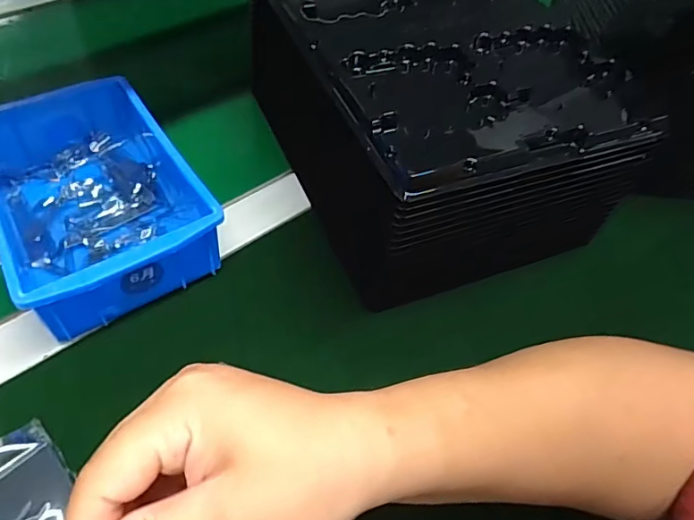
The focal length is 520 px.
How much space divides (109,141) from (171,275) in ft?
0.572

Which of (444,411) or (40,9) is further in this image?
(40,9)

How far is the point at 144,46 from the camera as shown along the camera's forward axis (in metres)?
0.575

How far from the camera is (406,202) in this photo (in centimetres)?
30.2

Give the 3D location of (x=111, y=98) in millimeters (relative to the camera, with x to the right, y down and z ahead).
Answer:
(-205, -141, 436)

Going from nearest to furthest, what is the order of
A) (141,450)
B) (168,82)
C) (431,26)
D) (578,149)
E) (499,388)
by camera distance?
(141,450)
(499,388)
(578,149)
(431,26)
(168,82)

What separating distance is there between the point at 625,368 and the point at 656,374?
15mm

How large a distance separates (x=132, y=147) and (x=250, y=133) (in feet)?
0.542

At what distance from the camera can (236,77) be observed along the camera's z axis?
1.892 ft

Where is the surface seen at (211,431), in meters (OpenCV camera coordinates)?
(-0.044, 0.055, 0.169)

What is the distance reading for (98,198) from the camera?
40.7cm

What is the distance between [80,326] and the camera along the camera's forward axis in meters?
0.335

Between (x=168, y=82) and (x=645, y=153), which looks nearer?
(x=645, y=153)

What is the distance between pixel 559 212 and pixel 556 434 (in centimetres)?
19.4

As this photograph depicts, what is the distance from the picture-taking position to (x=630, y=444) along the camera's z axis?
24.6 centimetres

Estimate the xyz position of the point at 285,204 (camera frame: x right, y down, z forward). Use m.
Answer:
(-0.053, -0.048, 0.440)

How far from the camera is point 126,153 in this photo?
44.4 cm

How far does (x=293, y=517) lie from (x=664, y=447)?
177 mm

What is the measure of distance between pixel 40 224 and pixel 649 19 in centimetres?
52.5

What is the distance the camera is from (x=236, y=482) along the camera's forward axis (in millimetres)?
165

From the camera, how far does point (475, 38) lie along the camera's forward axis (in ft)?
1.263

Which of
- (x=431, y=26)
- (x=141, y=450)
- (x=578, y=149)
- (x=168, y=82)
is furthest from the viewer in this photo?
(x=168, y=82)

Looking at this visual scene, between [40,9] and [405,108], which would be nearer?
[405,108]
